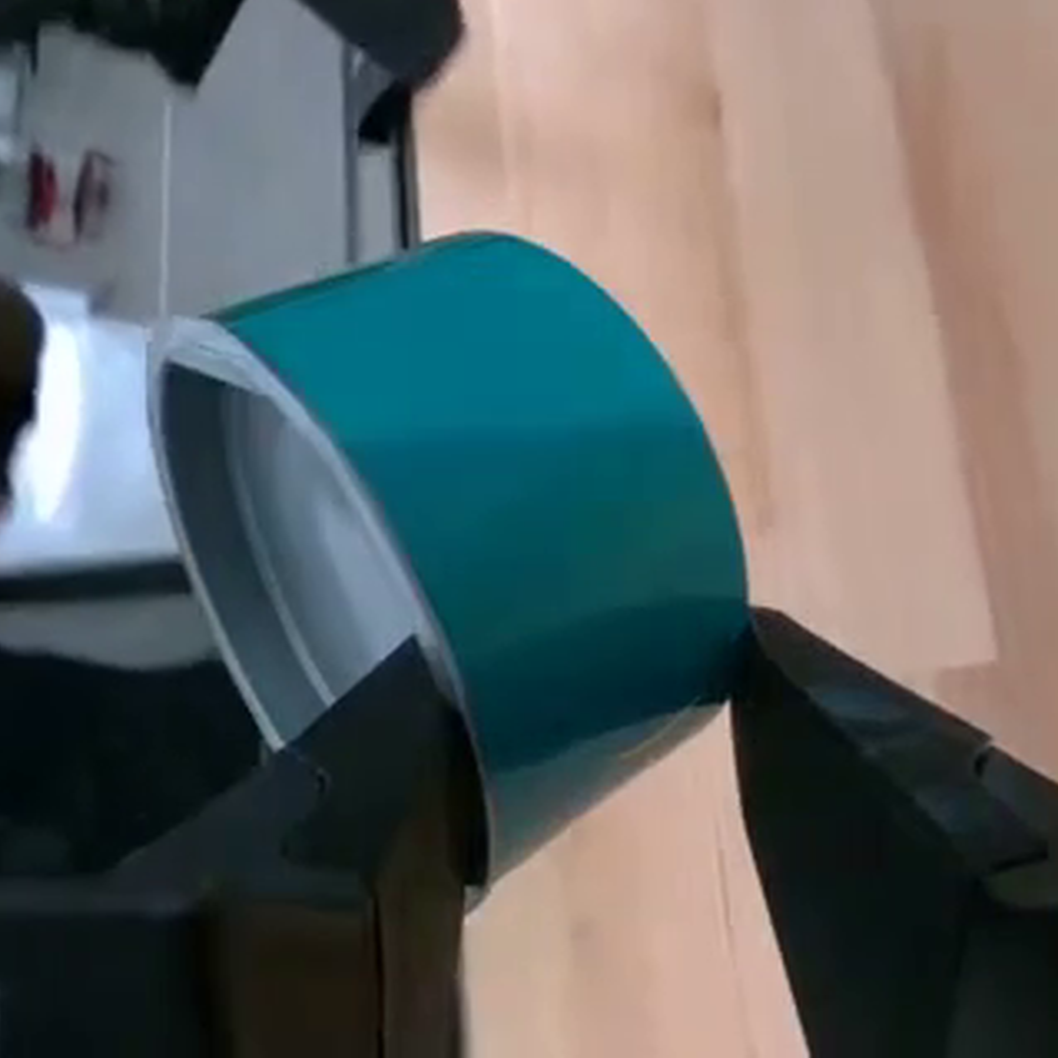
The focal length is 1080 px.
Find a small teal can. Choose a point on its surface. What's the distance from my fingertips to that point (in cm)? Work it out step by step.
Where the fingertips would meet: pixel (615, 649), depth ~ 10.9 cm
Small teal can: pixel (446, 489), depth ~ 8.9 cm
Forward = object depth - fingertip depth = 8.9 - 10.9 = -2.0 cm
Right of the fingertips ~ -1.6 cm
Down from the fingertips ~ -1.7 cm
Straight-line distance = sqrt(forward**2 + right**2 + down**2) = sqrt((-2.0)**2 + (-1.6)**2 + (-1.7)**2) = 3.1 cm
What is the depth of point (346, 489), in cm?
8.8
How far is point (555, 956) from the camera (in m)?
0.287
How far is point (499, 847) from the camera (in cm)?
9.4
